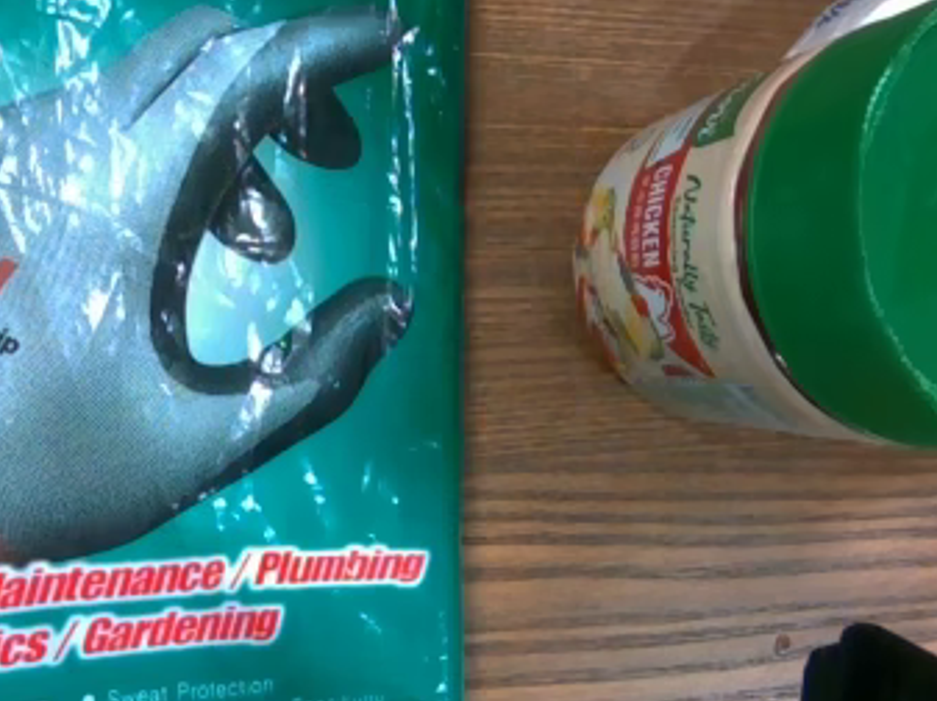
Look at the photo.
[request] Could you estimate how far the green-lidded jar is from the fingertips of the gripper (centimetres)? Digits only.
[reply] 8.5
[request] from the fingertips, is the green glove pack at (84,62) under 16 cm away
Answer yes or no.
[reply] yes
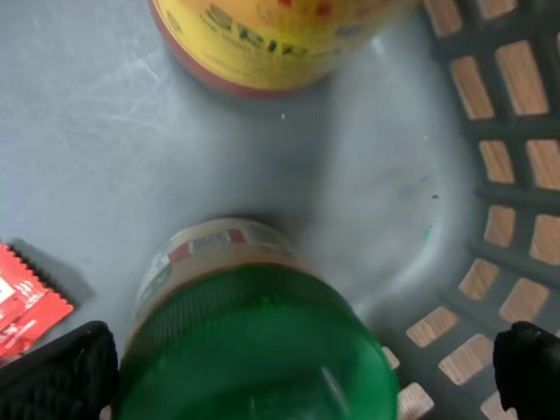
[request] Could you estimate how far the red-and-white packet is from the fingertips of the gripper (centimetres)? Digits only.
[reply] 10.8
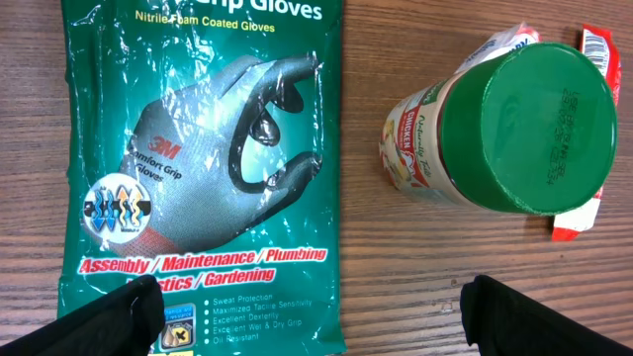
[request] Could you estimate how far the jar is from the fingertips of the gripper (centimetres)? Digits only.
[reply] 8.6
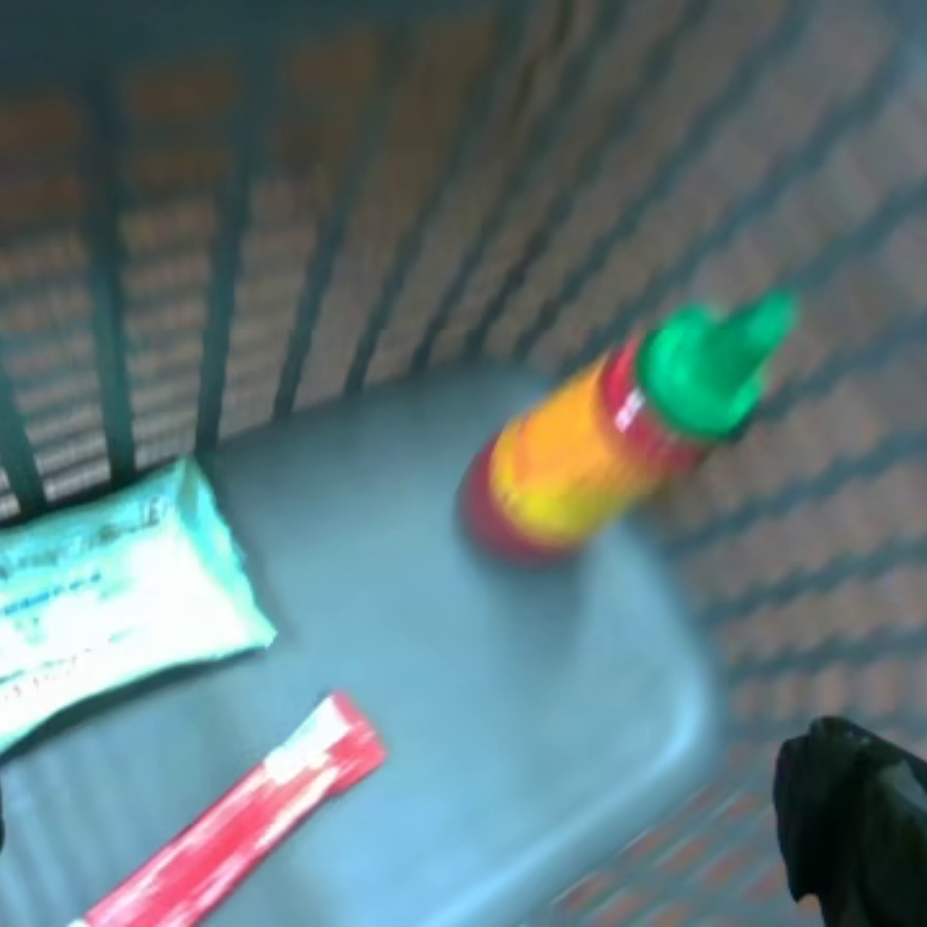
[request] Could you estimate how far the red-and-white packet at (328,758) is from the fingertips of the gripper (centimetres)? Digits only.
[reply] 24.5
